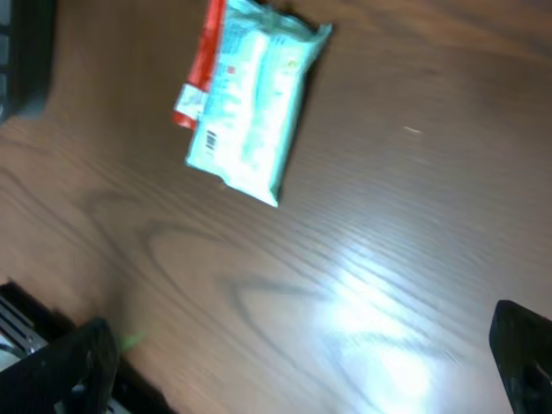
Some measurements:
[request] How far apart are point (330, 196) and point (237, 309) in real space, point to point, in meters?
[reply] 0.132 m
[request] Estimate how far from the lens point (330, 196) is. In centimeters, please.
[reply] 26.2 cm
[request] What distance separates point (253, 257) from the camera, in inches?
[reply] 12.0 in
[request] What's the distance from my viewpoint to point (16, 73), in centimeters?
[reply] 37.6 cm
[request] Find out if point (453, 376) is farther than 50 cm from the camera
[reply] No
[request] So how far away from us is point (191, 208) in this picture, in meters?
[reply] 0.332 m
